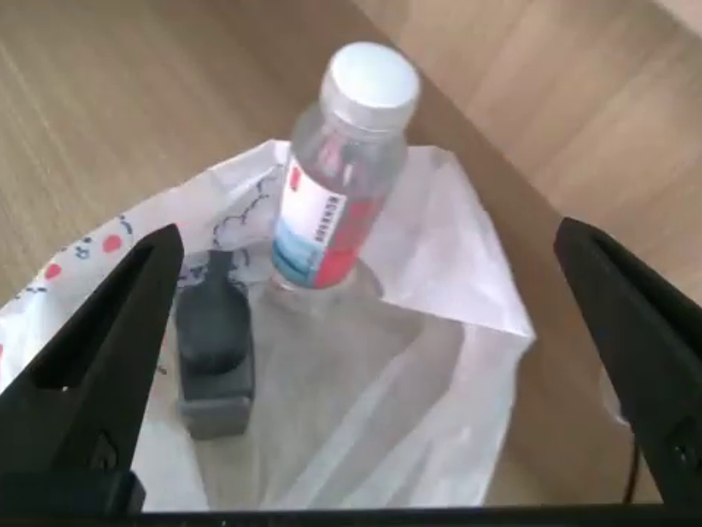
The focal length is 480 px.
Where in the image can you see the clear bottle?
[331, 185]

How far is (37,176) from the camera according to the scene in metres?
0.333

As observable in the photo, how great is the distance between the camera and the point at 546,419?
0.351 m

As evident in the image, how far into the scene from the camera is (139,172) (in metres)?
0.354

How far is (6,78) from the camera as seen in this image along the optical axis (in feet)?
1.194

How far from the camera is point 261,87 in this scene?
41.9 centimetres

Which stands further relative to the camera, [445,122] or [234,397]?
[445,122]

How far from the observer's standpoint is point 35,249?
0.309 metres

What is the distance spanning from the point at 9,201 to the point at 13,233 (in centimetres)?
2.7

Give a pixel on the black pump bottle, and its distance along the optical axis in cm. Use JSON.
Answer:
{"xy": [214, 344], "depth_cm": 23.0}

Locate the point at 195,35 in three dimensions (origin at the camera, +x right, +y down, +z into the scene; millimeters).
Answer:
(-143, -209, 429)

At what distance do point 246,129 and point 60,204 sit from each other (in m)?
0.153

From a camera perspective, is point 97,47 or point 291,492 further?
point 97,47

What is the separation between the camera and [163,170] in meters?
0.358

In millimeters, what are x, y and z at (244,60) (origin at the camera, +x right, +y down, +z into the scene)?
(-97, -185, 429)

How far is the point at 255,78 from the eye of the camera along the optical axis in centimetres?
42.1

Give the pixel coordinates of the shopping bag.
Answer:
(449, 425)

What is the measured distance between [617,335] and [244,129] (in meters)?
0.351

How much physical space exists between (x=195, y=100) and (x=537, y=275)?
12.70 inches
